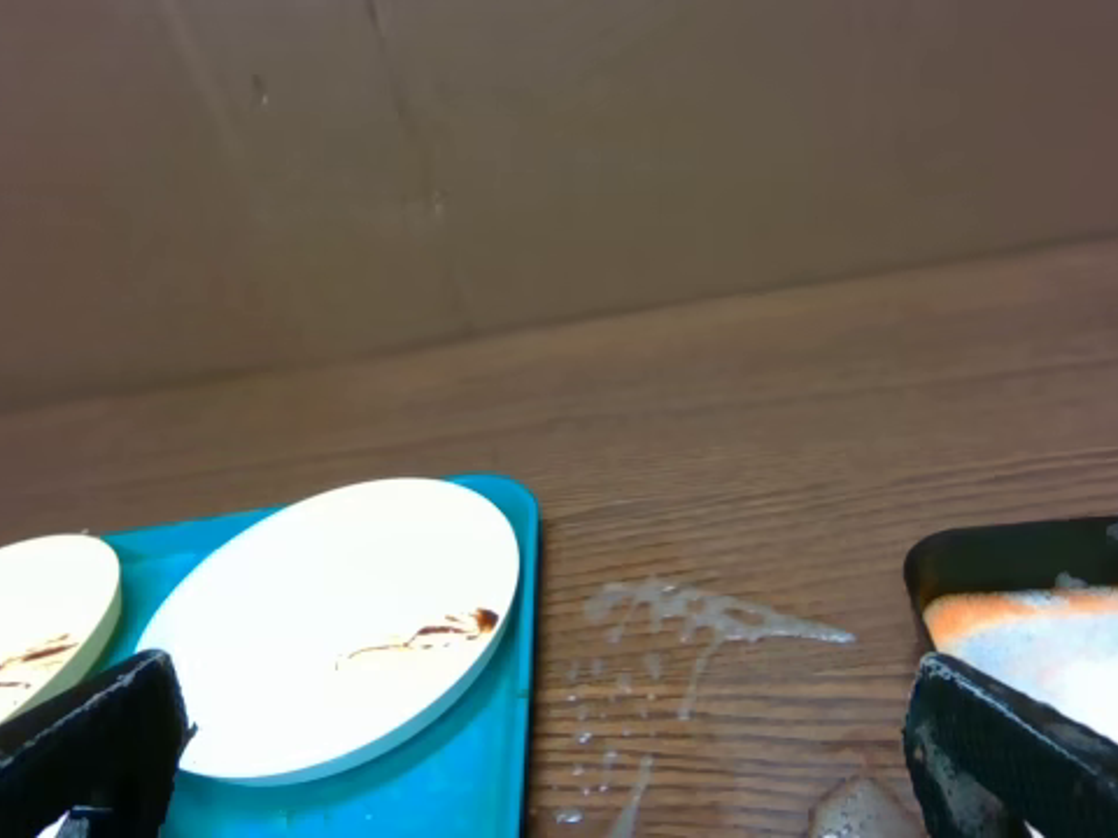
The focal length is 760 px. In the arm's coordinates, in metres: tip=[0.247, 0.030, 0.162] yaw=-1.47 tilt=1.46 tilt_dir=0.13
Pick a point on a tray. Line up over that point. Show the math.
Tray: at (441, 787)
Where the gripper would land: below the picture
Gap right in the picture ≈ -0.077 m
Gap up in the picture ≈ 0.104 m
Picture right, in the arm's axes = (cos(yaw), sin(yaw)) = (cos(-1.47), sin(-1.47)) = (0.101, -0.995)
Picture up, in the arm's axes = (-sin(yaw), cos(yaw)) = (0.995, 0.101)
Move = gap right × picture right + gap up × picture up = -0.077 × (0.101, -0.995) + 0.104 × (0.995, 0.101) = (0.096, 0.087) m
New position = tip + move = (0.247, 0.030) + (0.096, 0.087) = (0.343, 0.117) m
Distance to move = √(0.096² + 0.087²) = 0.130 m
Lined up before the move (within 0.02 m)? 0.130 ≥ 0.02, so no
